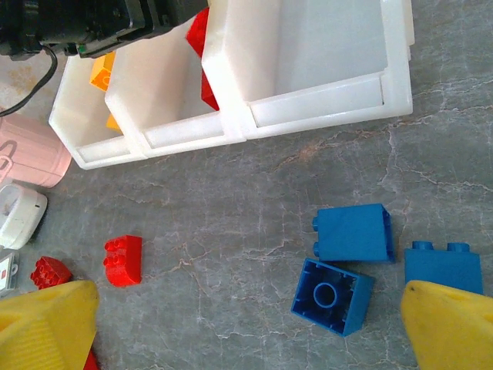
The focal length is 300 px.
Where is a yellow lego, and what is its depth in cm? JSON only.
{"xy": [103, 65], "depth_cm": 35.0}
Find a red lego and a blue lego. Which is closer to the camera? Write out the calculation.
Red lego: at (124, 250), depth ≈ 29.9 cm
Blue lego: at (333, 296), depth ≈ 17.0 cm
Depths: 17.0 < 29.9
Closer to the camera: blue lego
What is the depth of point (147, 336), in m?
0.276
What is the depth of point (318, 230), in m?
0.186
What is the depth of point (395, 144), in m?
0.206
